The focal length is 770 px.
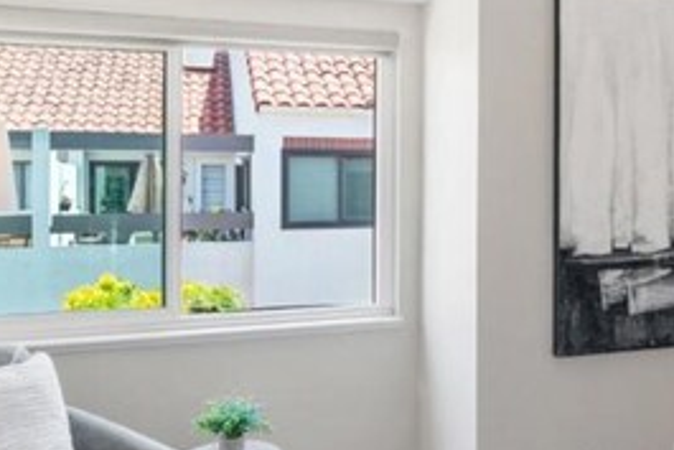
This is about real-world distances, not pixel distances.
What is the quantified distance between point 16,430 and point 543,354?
1.60 m

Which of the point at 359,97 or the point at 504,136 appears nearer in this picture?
the point at 504,136

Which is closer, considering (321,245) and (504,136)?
(504,136)

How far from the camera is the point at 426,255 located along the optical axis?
9.95 ft

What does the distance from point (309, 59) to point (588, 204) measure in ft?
4.23

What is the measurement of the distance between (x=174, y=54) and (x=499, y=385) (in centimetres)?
171

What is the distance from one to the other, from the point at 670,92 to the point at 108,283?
2.14m

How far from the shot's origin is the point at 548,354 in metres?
2.54

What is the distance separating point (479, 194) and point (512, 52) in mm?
474

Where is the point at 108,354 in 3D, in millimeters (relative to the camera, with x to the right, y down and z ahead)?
(-805, 476, 2852)

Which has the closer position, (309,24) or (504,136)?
(504,136)

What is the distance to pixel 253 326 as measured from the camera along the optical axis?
2996 mm

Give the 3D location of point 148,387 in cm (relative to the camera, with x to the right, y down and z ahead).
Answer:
(-68, 61, 288)

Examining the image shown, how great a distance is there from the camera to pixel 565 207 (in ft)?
8.28

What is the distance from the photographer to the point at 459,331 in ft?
8.74

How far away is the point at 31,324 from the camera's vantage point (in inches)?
114

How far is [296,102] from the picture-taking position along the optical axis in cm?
318

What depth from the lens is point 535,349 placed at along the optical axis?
8.29ft

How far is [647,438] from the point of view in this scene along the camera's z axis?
2608 millimetres

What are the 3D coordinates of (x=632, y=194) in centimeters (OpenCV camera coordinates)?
(102, -10, 257)

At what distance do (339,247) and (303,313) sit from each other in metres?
0.31
